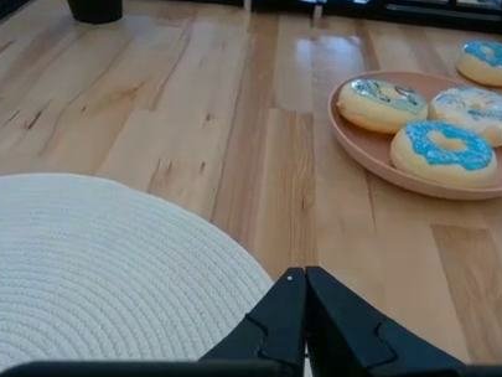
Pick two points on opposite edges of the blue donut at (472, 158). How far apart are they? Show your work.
True size ~ 6.6 cm
Edge pixels: (409, 138), (492, 152)
Size in pixels = sqrt((492 - 409)**2 + (152 - 138)**2) = 84 px
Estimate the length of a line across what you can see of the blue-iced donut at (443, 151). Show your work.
True size ~ 7.9 cm
Edge pixels: (395, 137), (495, 170)
Size in pixels = sqrt((495 - 395)**2 + (170 - 137)**2) = 105 px
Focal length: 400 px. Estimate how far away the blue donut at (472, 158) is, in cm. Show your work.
Distance = focal length * true size / size in pixels = 400 * 6.6 / 84 = 31.4 cm
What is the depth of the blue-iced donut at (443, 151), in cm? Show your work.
Distance = focal length * true size / size in pixels = 400 * 7.9 / 105 = 30.1 cm
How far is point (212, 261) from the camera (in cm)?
26.1
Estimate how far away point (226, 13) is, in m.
0.592
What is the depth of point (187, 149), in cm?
34.8
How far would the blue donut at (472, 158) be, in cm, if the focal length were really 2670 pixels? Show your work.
Distance = focal length * true size / size in pixels = 2670 * 6.6 / 84 = 209.8 cm
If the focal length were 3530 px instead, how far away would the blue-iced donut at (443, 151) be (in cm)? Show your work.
Distance = focal length * true size / size in pixels = 3530 * 7.9 / 105 = 265.6 cm
